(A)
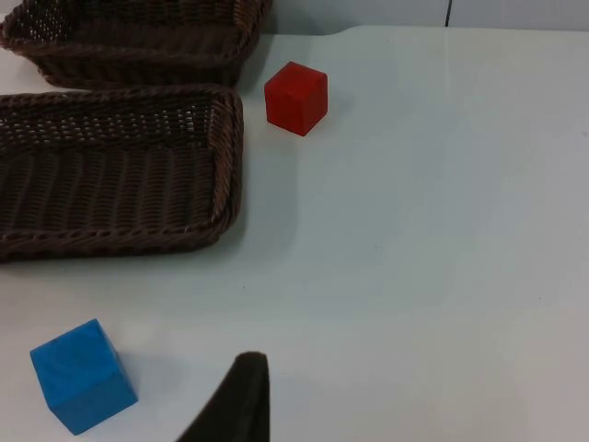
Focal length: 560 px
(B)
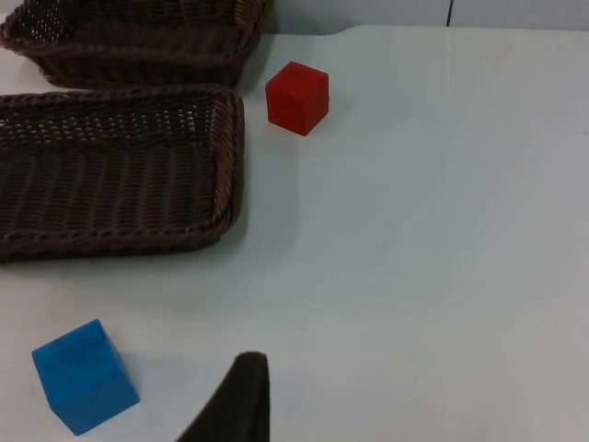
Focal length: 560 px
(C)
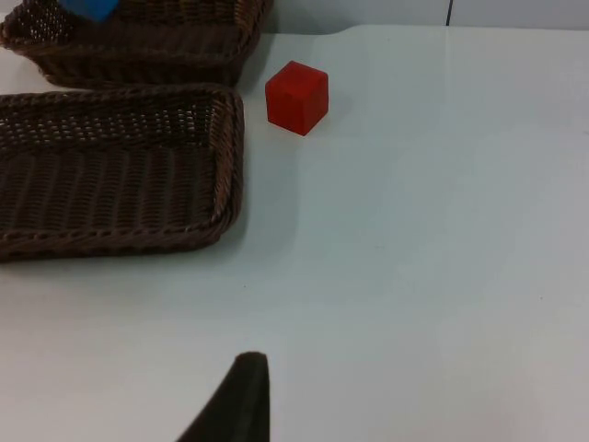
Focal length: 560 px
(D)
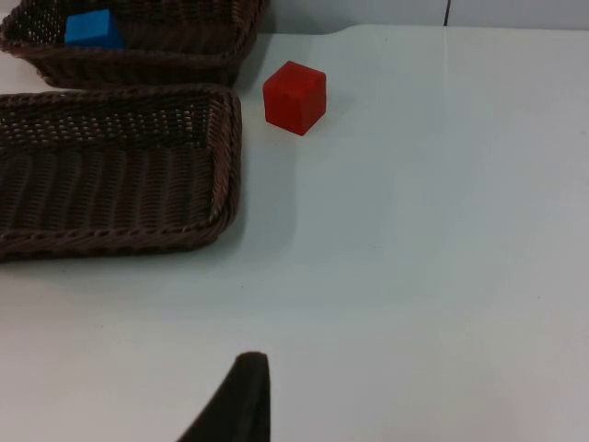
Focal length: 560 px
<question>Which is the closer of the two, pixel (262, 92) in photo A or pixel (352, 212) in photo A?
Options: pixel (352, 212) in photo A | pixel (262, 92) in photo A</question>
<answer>pixel (352, 212) in photo A</answer>
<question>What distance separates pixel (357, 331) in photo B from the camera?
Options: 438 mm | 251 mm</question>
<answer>438 mm</answer>
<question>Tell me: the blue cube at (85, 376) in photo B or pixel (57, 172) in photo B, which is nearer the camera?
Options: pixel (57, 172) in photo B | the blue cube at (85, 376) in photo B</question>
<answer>the blue cube at (85, 376) in photo B</answer>
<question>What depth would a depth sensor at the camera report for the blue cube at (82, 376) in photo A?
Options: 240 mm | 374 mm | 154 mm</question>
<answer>374 mm</answer>
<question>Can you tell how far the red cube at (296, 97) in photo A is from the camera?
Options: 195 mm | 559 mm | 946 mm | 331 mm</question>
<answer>559 mm</answer>
